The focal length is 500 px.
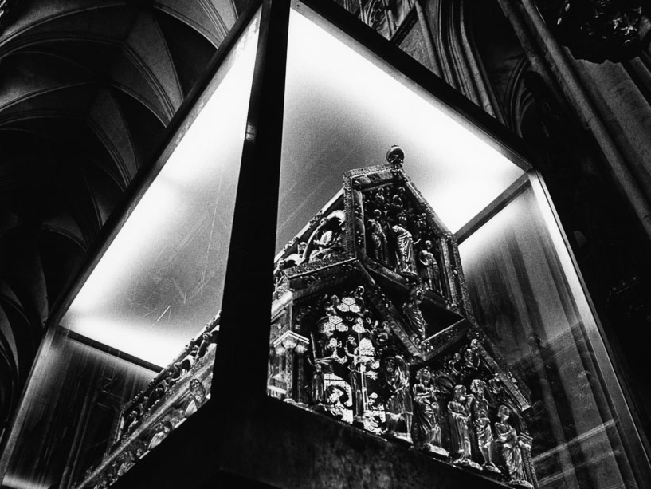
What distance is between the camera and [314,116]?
92.8 inches

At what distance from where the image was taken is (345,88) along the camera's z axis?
2368 mm

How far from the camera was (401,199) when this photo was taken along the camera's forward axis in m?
2.37

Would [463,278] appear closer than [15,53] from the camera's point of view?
Yes

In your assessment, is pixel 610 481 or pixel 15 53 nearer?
pixel 610 481

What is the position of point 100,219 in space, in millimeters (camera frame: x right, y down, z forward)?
(-6288, -689, 13647)

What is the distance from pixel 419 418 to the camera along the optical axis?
1560mm

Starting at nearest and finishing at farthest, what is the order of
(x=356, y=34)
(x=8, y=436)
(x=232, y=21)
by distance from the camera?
(x=356, y=34) < (x=8, y=436) < (x=232, y=21)

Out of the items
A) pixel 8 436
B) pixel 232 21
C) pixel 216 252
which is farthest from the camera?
pixel 232 21

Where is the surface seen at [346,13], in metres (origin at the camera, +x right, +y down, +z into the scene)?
(0.08, -0.99, 2.18)

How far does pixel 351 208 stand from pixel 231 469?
1.31 meters

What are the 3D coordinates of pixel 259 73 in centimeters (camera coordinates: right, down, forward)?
(-23, -58, 170)

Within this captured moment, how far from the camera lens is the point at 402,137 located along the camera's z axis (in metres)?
2.64

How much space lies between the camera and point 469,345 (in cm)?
199

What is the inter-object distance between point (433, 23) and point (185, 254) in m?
4.92

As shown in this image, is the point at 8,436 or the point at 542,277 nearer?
the point at 542,277

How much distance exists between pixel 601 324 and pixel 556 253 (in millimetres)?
390

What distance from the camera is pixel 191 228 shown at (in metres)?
2.29

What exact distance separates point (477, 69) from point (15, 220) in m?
14.7

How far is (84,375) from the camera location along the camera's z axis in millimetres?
3159

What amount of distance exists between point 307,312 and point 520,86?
212 inches

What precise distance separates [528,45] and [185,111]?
2.91 metres

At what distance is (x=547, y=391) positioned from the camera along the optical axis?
7.09 feet
